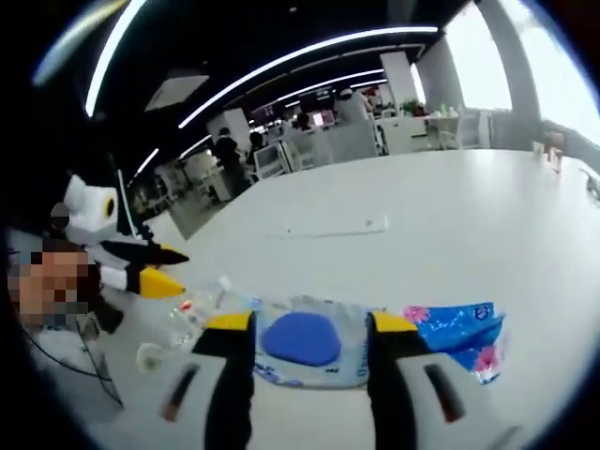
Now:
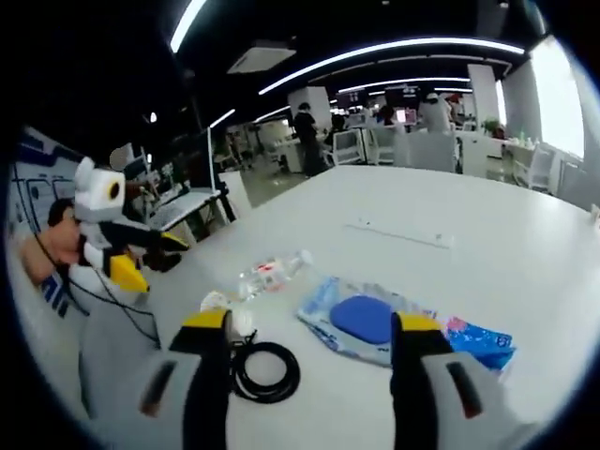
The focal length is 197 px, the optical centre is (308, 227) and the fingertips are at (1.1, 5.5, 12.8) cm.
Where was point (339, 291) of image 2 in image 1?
[266, 313]
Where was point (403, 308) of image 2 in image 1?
[344, 315]
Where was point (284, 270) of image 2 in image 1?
[203, 304]
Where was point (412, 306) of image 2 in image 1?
[354, 309]
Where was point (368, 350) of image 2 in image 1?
[314, 374]
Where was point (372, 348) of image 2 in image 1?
[319, 371]
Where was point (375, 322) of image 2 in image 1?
[314, 339]
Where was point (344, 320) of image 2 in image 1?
[279, 346]
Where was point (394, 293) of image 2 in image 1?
[327, 301]
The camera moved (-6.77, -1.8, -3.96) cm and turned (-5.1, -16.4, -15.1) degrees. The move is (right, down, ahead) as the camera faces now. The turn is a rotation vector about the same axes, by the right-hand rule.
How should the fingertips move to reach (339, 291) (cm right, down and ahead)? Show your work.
In image 1: (266, 313)
Lens distortion: too large to triangulate
Depth by eye ≈ 33.4 cm
Right of the camera ≈ 5.5 cm
Down from the camera ≈ 11.3 cm
Offset = (right, down, depth) − fingertips = (5.5, 11.3, 33.4) − (1.1, 5.5, 12.8) = (4.4, 5.8, 20.6) cm
Between the fingers? no
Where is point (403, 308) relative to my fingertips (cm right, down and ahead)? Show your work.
In image 1: (344, 315)
Lens distortion: too large to triangulate
Depth by eye ≈ 26.4 cm
Right of the camera ≈ 14.9 cm
Down from the camera ≈ 12.8 cm
Offset = (right, down, depth) − fingertips = (14.9, 12.8, 26.4) − (1.1, 5.5, 12.8) = (13.8, 7.3, 13.6) cm
Between the fingers? no
